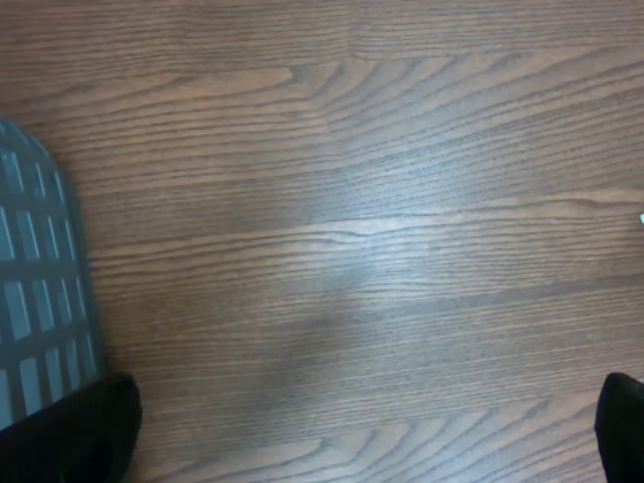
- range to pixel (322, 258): 33.3 cm
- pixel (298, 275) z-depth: 33.3 cm
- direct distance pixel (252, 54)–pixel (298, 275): 17.2 cm
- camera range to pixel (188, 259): 33.1 cm
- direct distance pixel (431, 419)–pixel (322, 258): 15.1 cm
